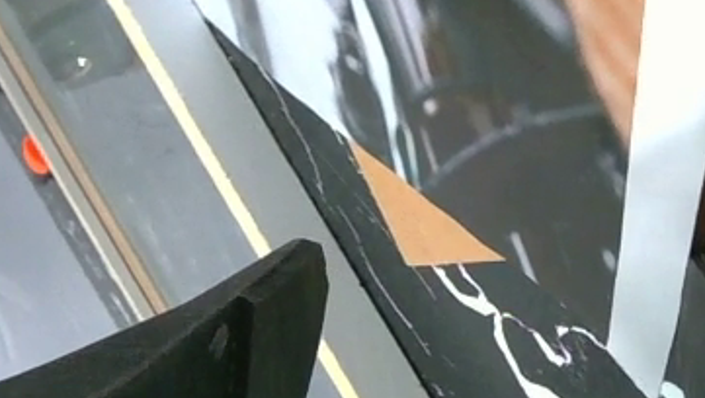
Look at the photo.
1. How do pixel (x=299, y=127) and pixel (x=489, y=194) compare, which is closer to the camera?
Pixel (x=489, y=194) is in front.
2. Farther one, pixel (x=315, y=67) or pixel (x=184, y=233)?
Pixel (x=184, y=233) is further.
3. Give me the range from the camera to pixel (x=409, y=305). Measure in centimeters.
Maybe 26.0 centimetres.
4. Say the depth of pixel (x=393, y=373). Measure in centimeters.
Close to 27.9 centimetres.
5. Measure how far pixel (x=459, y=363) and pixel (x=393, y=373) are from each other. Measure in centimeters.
Somewhere around 3.6 centimetres.
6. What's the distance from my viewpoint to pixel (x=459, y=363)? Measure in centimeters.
Pixel (x=459, y=363) sits about 24.9 centimetres away.
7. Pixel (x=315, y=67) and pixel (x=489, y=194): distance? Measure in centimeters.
Roughly 6.9 centimetres.
